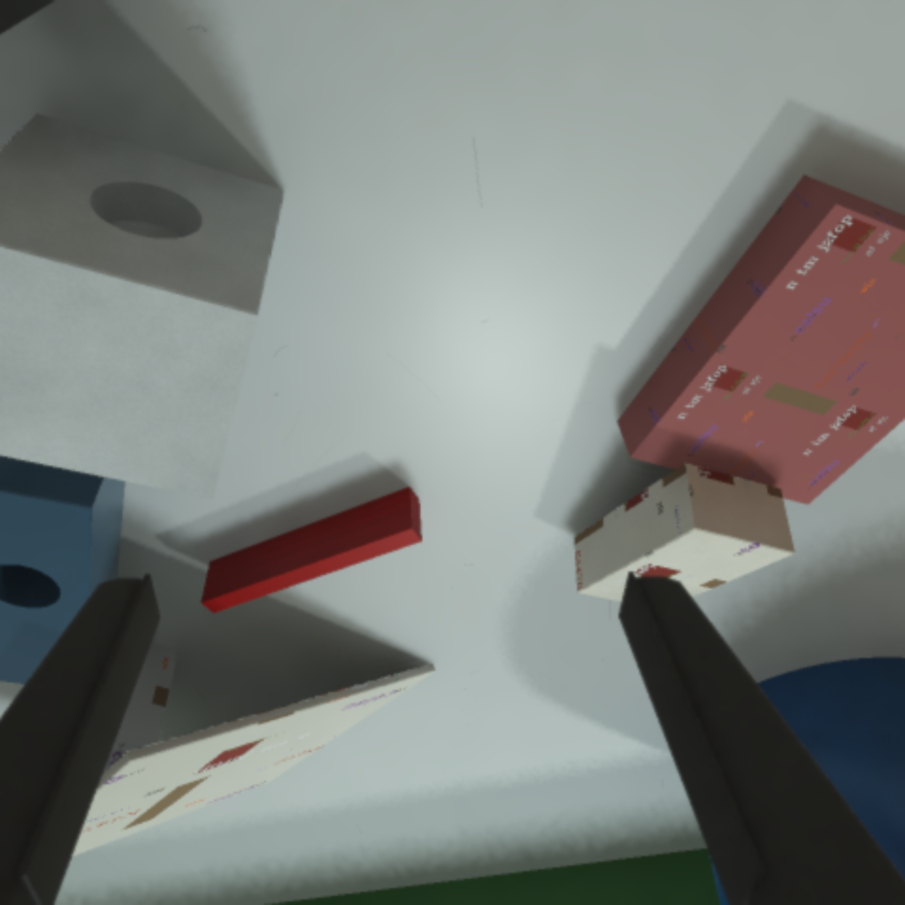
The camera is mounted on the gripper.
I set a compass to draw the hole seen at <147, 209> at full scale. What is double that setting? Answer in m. around 0.026 meters
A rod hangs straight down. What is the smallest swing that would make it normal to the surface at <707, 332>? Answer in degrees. around 90°
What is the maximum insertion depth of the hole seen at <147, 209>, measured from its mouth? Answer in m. around 0.011 meters
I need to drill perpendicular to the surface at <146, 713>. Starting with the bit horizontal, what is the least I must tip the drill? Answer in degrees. around 0°
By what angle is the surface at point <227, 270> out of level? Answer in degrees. around 90°
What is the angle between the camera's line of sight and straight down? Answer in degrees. around 44°
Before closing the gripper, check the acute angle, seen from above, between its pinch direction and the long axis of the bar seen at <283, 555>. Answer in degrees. around 28°
